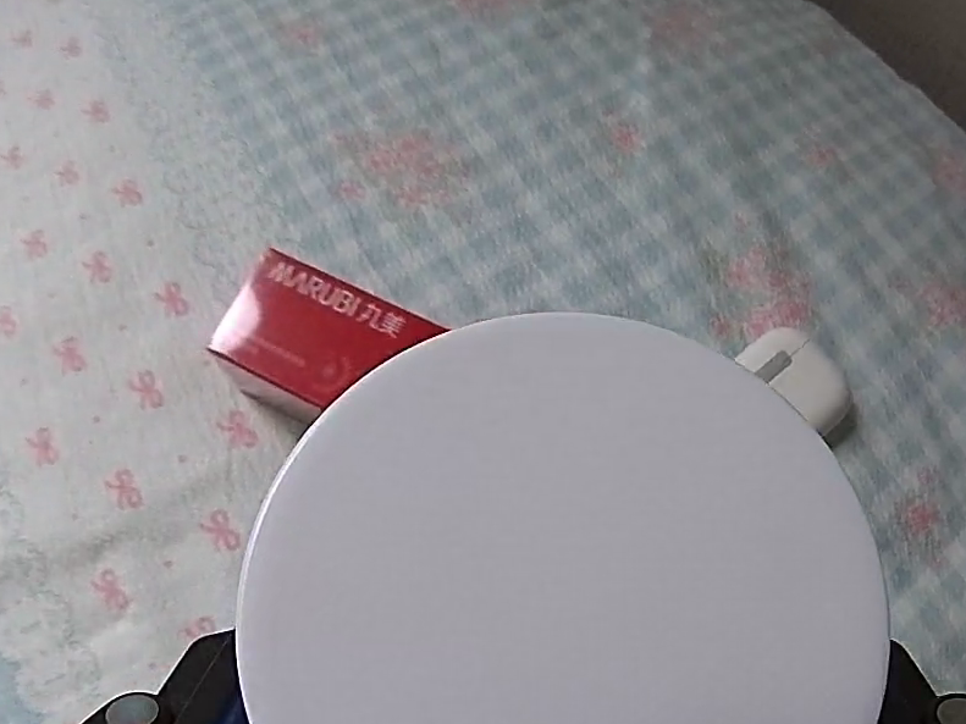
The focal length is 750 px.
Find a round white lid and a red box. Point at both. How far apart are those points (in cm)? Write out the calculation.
Round white lid: at (566, 603), depth ~ 7.0 cm
Red box: at (302, 333), depth ~ 22.7 cm
Offset in the image plane ~ 8.7 cm
Depth offset = 22.7 - 7.0 = 15.7 cm
Straight-line distance = sqrt(offset in the image plane**2 + depth offset**2) = sqrt(8.7**2 + 15.7**2) = 17.9 cm
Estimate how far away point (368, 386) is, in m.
0.076
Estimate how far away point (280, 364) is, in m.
0.223
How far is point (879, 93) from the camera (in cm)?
37.1
